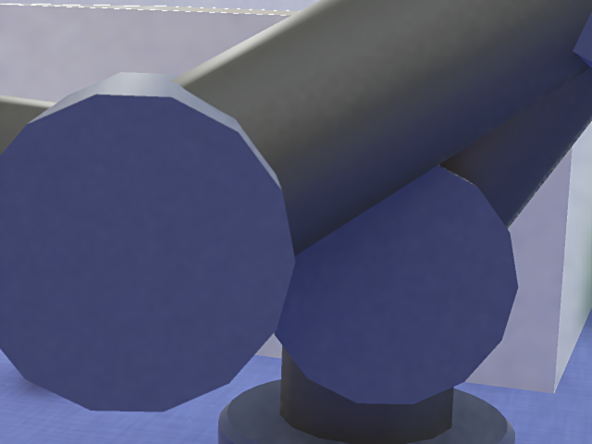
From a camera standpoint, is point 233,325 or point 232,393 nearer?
point 233,325

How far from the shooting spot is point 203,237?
1.333 feet

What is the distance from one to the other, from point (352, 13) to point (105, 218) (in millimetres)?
137

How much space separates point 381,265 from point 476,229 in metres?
0.043

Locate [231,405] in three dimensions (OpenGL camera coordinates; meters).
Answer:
(-0.031, -0.089, -0.600)

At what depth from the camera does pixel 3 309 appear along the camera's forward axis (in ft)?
1.331

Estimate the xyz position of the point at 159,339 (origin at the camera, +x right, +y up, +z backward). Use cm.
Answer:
(-4.5, -3.9, -41.1)

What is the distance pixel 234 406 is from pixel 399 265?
0.128 meters

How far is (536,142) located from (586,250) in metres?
0.364

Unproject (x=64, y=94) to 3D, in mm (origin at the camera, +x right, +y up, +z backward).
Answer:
(-155, 85, -826)

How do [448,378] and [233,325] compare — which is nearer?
[233,325]

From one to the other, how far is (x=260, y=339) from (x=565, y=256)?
37.4 centimetres

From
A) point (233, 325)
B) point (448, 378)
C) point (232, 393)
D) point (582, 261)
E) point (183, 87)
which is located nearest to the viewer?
point (233, 325)

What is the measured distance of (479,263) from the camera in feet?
1.719

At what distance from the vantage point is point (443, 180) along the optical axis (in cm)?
51.7

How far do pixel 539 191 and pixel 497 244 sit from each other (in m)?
0.222

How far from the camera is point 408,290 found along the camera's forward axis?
524 mm

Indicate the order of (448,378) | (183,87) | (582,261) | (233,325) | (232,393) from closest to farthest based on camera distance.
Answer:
1. (233,325)
2. (183,87)
3. (448,378)
4. (232,393)
5. (582,261)

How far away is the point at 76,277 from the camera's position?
1.331ft

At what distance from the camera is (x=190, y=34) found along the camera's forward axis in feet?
2.593

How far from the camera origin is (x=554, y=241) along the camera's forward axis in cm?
73.7

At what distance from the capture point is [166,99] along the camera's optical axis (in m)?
0.397
